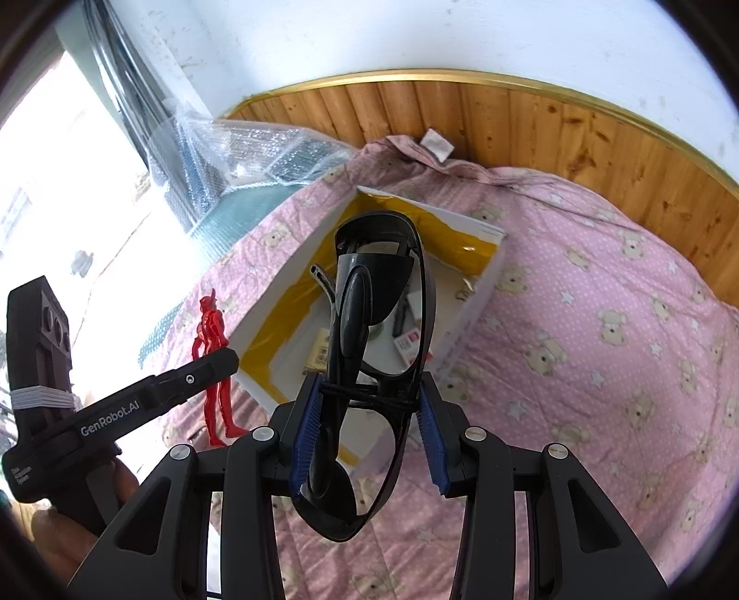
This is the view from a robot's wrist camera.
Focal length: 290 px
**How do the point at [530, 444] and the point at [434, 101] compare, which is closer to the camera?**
The point at [530, 444].

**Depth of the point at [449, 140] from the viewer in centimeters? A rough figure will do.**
49cm.

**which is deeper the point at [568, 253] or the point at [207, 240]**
The point at [207, 240].

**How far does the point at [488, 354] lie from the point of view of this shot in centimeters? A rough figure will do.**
35cm.

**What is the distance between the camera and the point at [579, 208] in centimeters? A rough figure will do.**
37cm.

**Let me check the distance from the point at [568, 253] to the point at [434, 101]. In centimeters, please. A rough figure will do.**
36cm.

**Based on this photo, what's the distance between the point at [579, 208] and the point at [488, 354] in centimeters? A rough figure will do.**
31cm.

